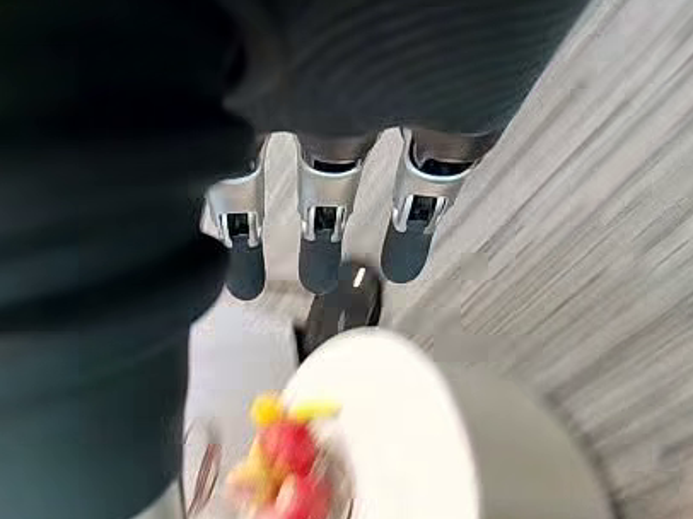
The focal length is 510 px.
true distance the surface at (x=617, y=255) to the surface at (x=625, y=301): 0.069 m.
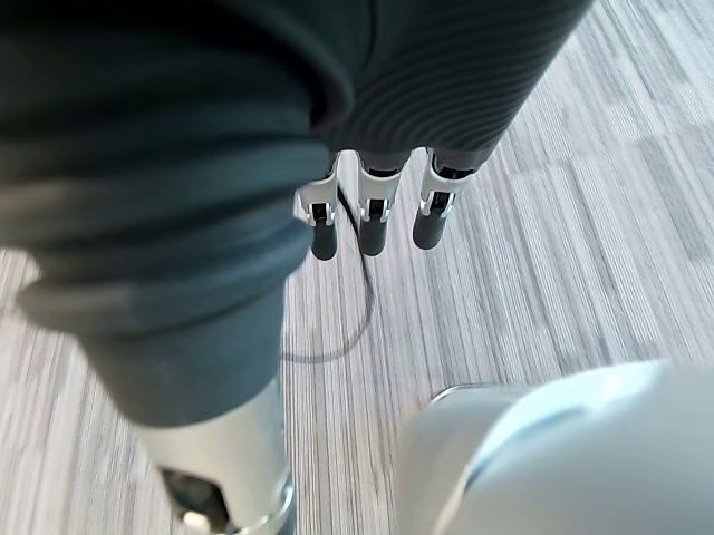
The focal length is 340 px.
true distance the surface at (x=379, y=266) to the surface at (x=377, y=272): 0.011 m.
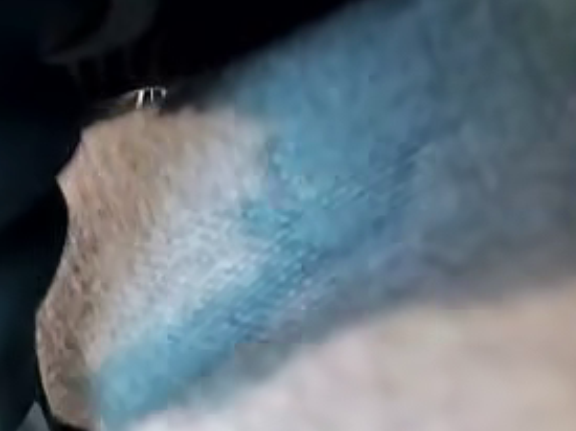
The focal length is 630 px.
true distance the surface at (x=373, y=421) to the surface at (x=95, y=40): 0.062 m.
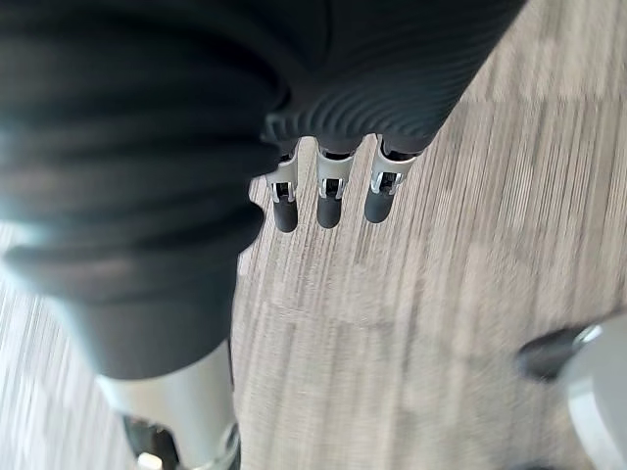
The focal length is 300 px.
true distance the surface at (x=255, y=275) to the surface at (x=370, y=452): 0.396 m.
